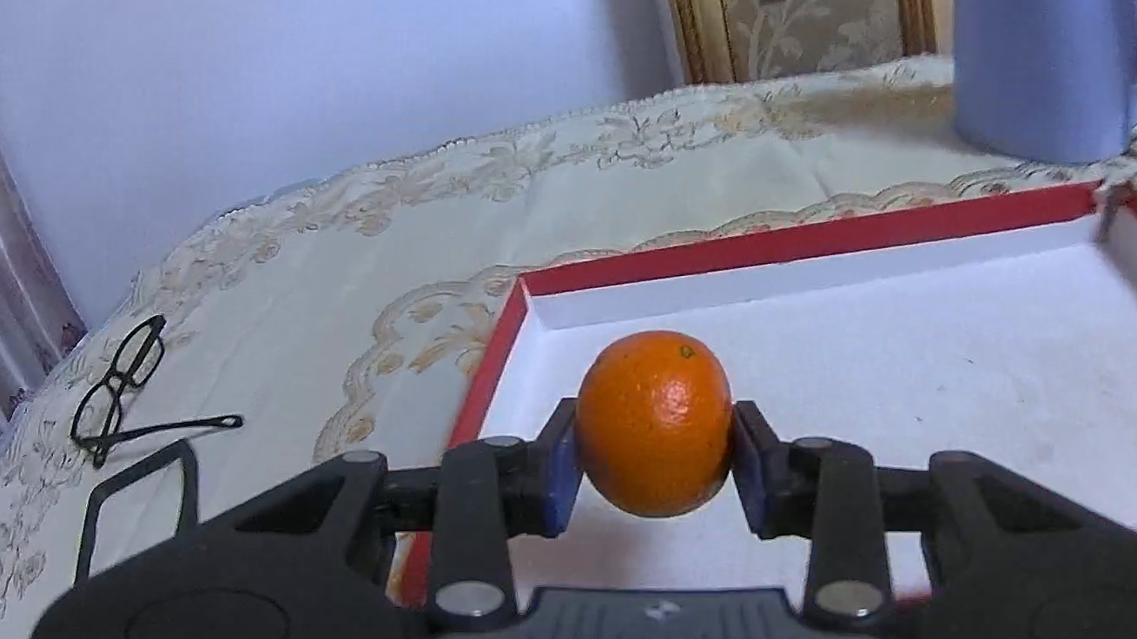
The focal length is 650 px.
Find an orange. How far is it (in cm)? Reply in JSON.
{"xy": [652, 413], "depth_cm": 12.6}
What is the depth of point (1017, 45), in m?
0.373
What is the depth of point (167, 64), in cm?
77.4
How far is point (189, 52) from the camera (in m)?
0.779
